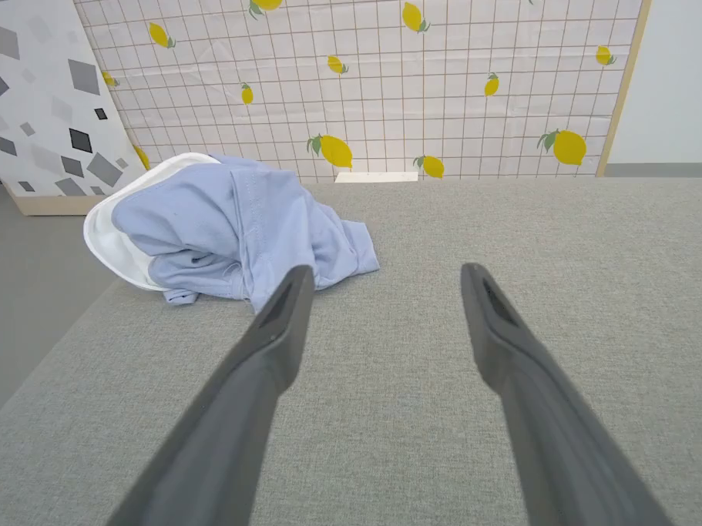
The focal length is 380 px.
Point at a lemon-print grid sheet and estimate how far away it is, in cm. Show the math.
Position in the image: (439, 81)
Edge pixels: (108, 84), (620, 84)
Apparent size = 620 - 108 = 512 px
True size ≈ 123.2 cm
Depth = focal length * true size / apparent size = 380 * 123.2 / 512 = 91.4 cm
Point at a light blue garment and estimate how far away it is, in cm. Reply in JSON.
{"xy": [227, 222], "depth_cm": 31.8}
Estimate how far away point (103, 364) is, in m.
0.291
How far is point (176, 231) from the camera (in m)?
0.300
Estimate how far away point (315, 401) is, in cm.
24.3
